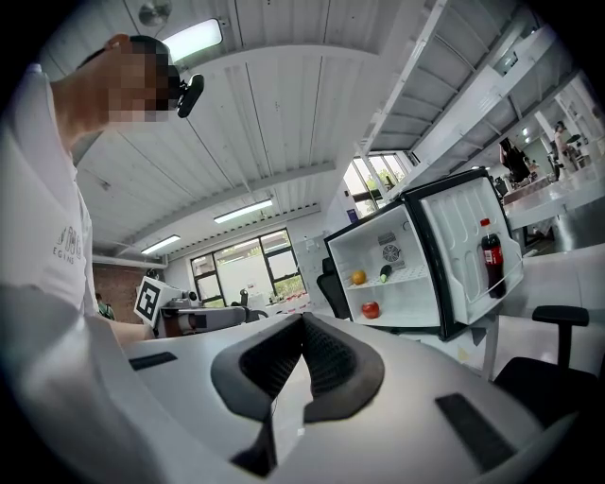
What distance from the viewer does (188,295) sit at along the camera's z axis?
0.676ft

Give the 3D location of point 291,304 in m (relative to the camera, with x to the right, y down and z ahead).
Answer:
(-0.304, 1.645, 3.570)

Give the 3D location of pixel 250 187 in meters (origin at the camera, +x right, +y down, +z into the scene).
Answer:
(-0.914, -0.941, 2.285)

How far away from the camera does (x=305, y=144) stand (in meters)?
1.919

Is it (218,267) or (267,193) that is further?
(218,267)

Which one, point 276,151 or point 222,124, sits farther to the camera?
point 276,151

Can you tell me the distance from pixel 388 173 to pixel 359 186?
1.514 meters

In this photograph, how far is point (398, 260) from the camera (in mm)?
592

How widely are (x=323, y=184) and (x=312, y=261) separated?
6.243 ft

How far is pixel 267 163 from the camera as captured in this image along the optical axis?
206.3 cm

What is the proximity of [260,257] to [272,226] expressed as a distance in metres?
0.969

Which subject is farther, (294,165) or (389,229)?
(294,165)

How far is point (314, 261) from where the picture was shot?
3.638 meters

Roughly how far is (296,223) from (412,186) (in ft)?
11.107

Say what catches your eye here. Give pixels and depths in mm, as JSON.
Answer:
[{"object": "red fruit", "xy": [371, 309], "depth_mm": 556}]

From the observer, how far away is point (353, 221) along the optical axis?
161.10 inches

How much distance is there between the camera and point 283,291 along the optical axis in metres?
3.776

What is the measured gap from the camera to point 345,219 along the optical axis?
410.4 centimetres
